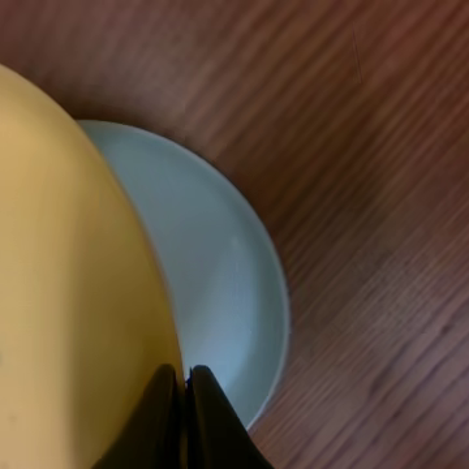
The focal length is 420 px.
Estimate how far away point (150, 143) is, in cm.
19.7
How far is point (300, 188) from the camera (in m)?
0.20
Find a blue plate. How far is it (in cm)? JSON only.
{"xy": [216, 272], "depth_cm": 20.9}
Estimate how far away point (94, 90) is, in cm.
19.9
